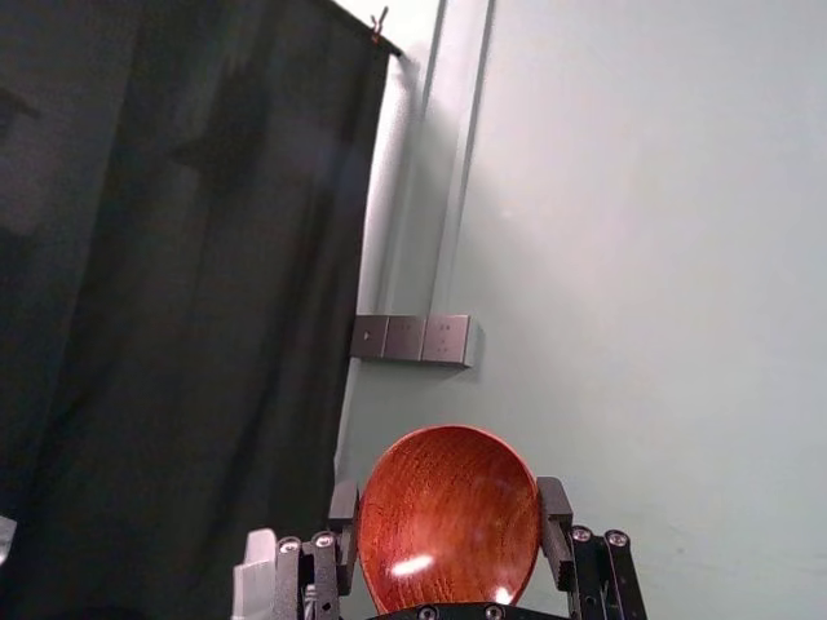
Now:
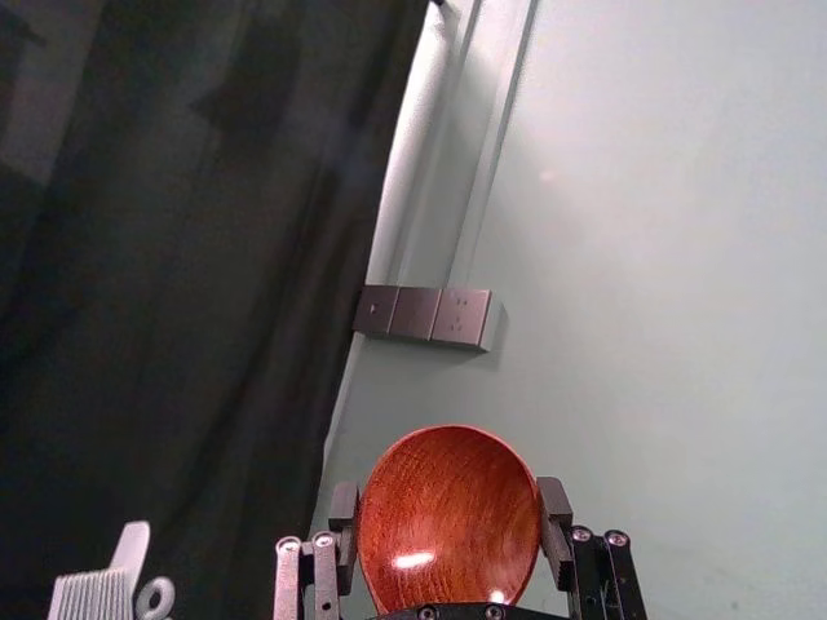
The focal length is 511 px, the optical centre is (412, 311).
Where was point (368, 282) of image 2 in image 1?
[359, 312]
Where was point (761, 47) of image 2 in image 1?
[670, 103]
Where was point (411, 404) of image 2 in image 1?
[408, 418]
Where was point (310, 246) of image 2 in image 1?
[306, 286]
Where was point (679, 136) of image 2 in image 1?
[612, 177]
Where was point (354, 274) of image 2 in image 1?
[346, 307]
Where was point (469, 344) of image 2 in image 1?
[454, 362]
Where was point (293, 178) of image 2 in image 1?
[286, 229]
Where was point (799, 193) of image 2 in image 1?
[707, 223]
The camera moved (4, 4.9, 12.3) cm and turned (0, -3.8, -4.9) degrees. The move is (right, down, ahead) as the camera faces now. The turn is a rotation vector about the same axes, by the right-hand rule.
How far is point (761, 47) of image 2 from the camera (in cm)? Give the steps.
Same point in image 1: (670, 103)
Lens distortion: small
With the camera's turn undone = (670, 103) rotated by (0, 3.8, 4.9) degrees = (732, 120)
Parallax in y = 120 - 47 = 73 px
Pixels from centre = 120 - 311 = -191 px
Depth = (focal length · move down - pixels from centre · move ahead) / parallax = (511 · 4.9 - (-191) · 12.3) / 73 = (2503.9 - (-2349.3)) / 73 = 4853.2 / 73 = 66.5 cm
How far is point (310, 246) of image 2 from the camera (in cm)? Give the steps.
Same point in image 1: (306, 286)
Lens distortion: small
With the camera's turn undone = (306, 286) rotated by (0, 3.8, 4.9) degrees = (343, 279)
Parallax in x = 343 - 310 = 33 px
Pixels from centre = 343 - 412 = -69 px
Depth = (focal length · move right - pixels from centre · move ahead) / parallax = (511 · 4 - (-69) · 12.3) / 33 = (2044 - (-848.7)) / 33 = 2892.7 / 33 = 87.7 cm
